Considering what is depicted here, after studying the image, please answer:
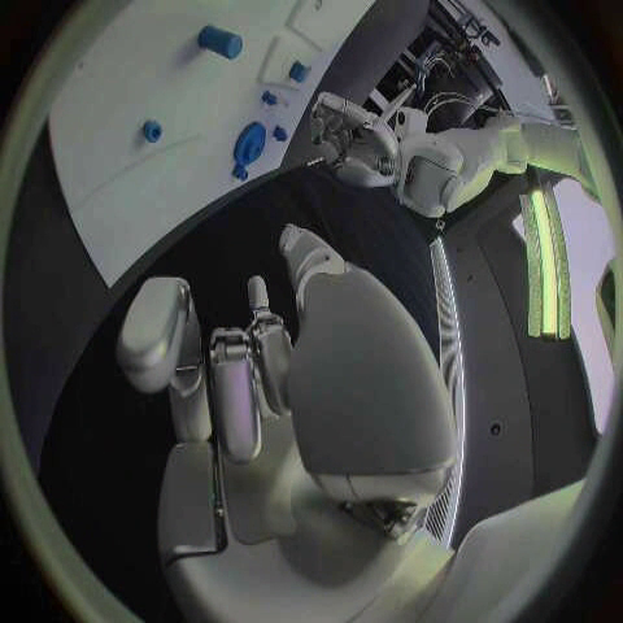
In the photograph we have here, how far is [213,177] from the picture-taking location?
0.689ft

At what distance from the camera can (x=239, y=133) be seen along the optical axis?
18.6 centimetres

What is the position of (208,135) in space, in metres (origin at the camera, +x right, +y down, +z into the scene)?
(-0.113, -0.164, 0.146)

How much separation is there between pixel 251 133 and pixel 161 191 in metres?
0.135

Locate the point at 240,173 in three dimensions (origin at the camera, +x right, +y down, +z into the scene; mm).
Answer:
(-104, -178, 238)

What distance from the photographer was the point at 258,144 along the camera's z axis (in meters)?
0.218

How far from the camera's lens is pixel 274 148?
0.961ft

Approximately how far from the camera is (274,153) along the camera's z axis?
1.014ft

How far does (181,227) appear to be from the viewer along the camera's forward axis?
0.729 feet

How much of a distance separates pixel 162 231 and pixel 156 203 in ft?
0.165

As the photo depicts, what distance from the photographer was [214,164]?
192 mm

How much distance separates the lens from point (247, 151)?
0.692ft

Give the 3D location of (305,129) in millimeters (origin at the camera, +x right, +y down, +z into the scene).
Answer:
(-1, -343, 329)

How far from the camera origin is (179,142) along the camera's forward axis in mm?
118
